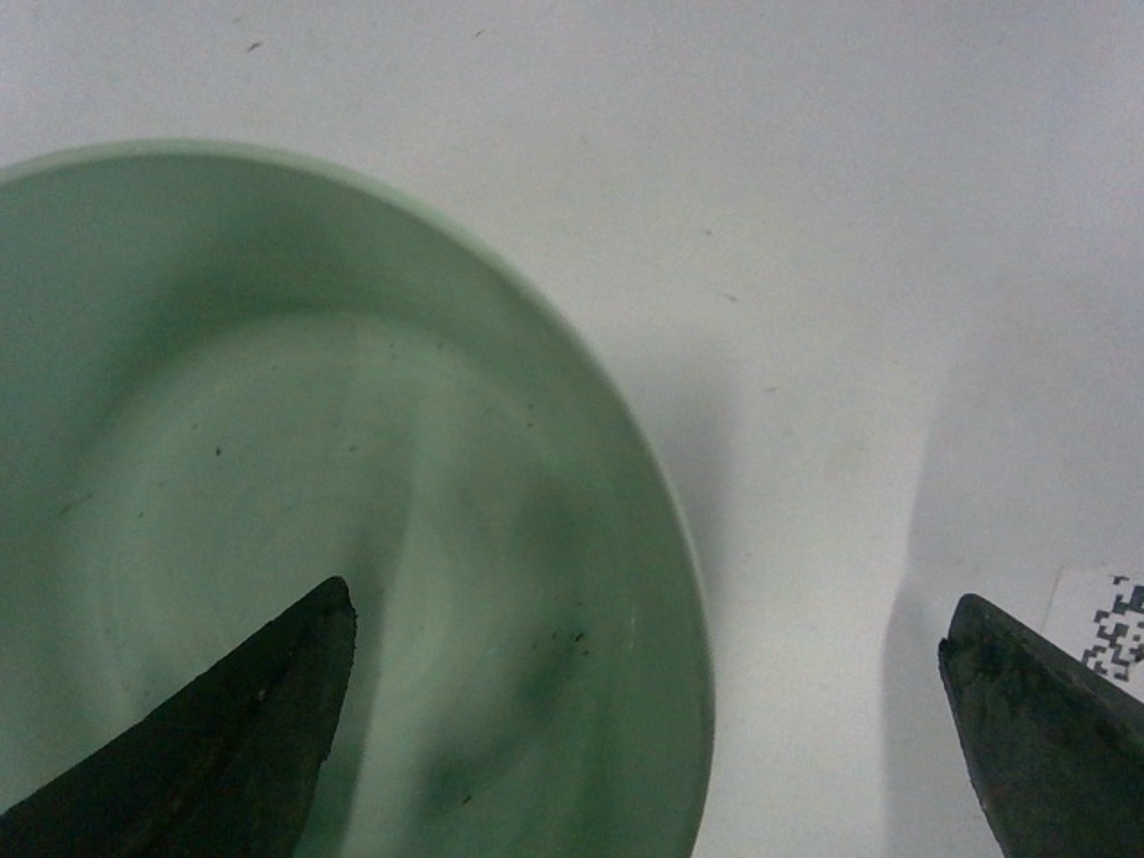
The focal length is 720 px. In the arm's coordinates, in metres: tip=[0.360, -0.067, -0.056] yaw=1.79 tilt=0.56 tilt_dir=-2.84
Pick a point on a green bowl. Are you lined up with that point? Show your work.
Green bowl: at (276, 385)
Going straight down, the gripper lands at: (647, 593)
Offset right in the picture ≈ -0.062 m
Offset up in the picture ≈ 0.032 m
Picture right, in the arm's axes = (cos(yaw), sin(yaw)) = (cos(1.79), sin(1.79)) = (-0.217, 0.976)
Picture up, in the arm's axes = (-sin(yaw), cos(yaw)) = (-0.976, -0.217)
Move = offset right * picture right + offset up * picture up = -0.062 * (-0.217, 0.976) + 0.032 * (-0.976, -0.217) = (-0.018, -0.067) m
Target = tip + move = (0.360, -0.067) + (-0.018, -0.067) = (0.342, -0.134) m
Length of the move = sqrt((-0.018)^2 + (-0.067)^2) = 0.069 m
Lined up (within 0.02 m)? 0.069 >= 0.02, so no
